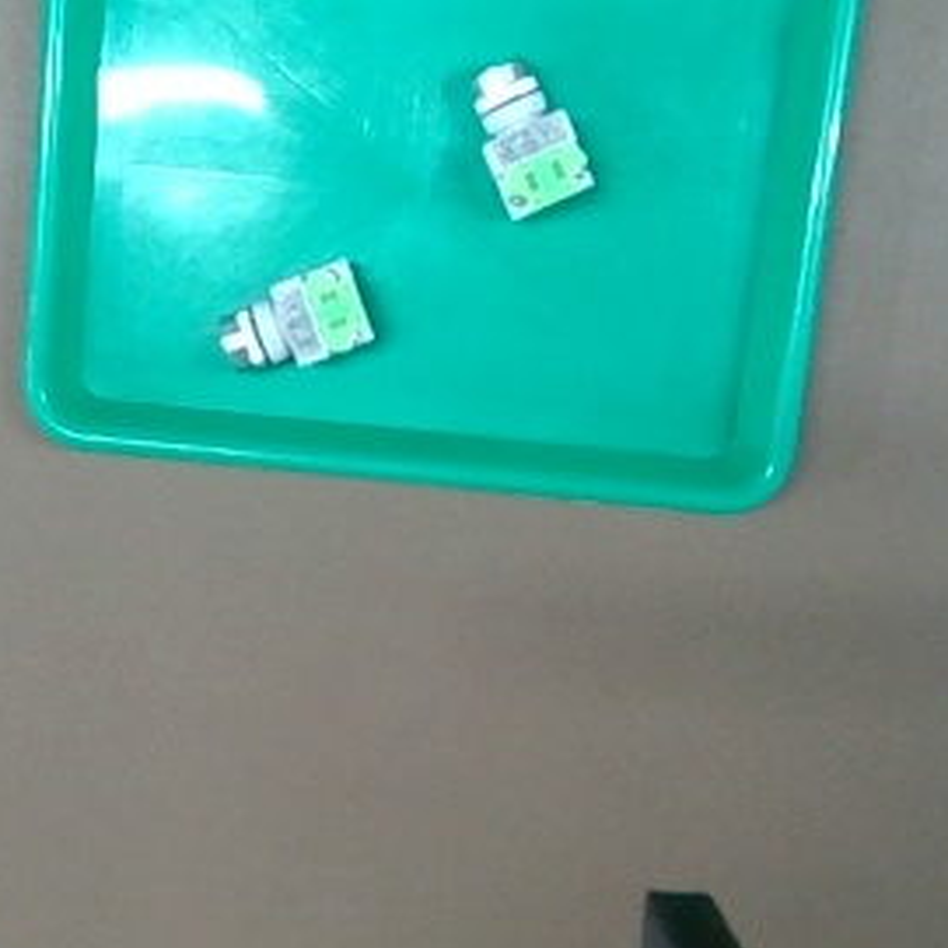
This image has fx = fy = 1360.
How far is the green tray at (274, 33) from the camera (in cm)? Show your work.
Real size ≈ 33.6 cm
Edge pixels: (41, 150), (826, 213)
Apparent size = √((826 − 41)² + (213 − 150)²) = 788 px
Depth = focal length × real size ÷ apparent size = 1360 × 33.6 ÷ 788 = 58.0 cm
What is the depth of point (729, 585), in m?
0.621
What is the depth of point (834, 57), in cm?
55.8
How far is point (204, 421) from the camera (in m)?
0.615
